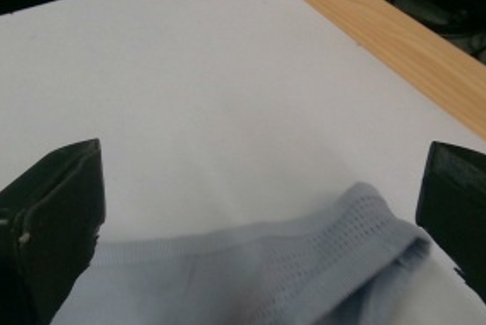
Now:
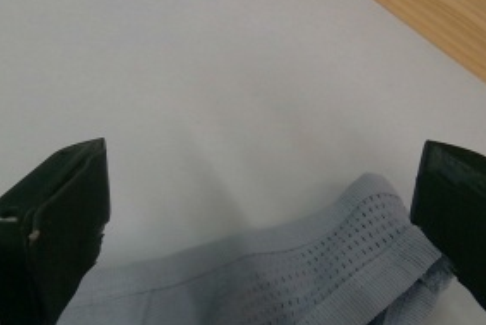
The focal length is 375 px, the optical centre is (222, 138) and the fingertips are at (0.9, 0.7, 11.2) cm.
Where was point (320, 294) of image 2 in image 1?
[316, 272]
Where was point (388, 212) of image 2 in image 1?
[376, 209]
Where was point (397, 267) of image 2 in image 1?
[381, 247]
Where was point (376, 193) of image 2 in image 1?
[367, 196]
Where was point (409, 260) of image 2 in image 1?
[390, 243]
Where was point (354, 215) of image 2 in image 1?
[349, 212]
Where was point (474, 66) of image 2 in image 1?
[450, 108]
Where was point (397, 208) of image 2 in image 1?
[383, 207]
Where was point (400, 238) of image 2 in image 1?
[385, 227]
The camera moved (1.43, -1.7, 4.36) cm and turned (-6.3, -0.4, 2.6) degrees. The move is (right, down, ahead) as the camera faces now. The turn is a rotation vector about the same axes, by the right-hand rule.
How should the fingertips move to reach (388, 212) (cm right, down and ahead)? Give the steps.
In image 1: (376, 209)
Lens distortion: small
With the camera's turn undone = (376, 209) rotated by (6.3, 0.4, -2.6) degrees = (379, 160)
Disparity in y = 160 − 212 = -52 px
Pixels from centre = 160 − 138 = 22 px
Depth = (focal length × move down − pixels from centre × move ahead) / disparity = (375 × (-1.7) − 22 × 4.36) / (-52) = (-637.5 − 95.92) / (-52) = -733.42 / (-52) = 14.1 cm
Right of the camera = (x − centre x) × depth / focal length = (388 − 222) × 14.1 / 375 = 6.2 cm
Down from the camera = (y − centre y) × depth / focal length = (212 − 138) × 14.1 / 375 = 2.8 cm
Offset = (right, down, depth) − fingertips = (6.2, 2.8, 14.1) − (0.9, 0.7, 11.2) = (5.3, 2.1, 2.9) cm
Would the fingertips close on that exact spot? no
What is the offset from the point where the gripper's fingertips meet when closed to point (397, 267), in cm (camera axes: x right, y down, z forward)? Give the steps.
In image 1: (381, 247)
Lens distortion: small
With the camera's turn undone = (381, 247) rotated by (6.3, 0.4, -2.6) degrees = (384, 197)
Disparity in y = 197 − 267 = -70 px
Pixels from centre = 197 − 138 = 59 px
Depth = (focal length × move down − pixels from centre × move ahead) / disparity = (375 × (-1.7) − 59 × 4.36) / (-70) = (-637.5 − 257.24) / (-70) = -894.74 / (-70) = 12.8 cm
Right of the camera = (x − centre x) × depth / focal length = (397 − 222) × 12.8 / 375 = 6.0 cm
Down from the camera = (y − centre y) × depth / focal length = (267 − 138) × 12.8 / 375 = 4.4 cm
Offset = (right, down, depth) − fingertips = (6.0, 4.4, 12.8) − (0.9, 0.7, 11.2) = (5.1, 3.7, 1.6) cm
Would the fingertips close on that exact spot? no
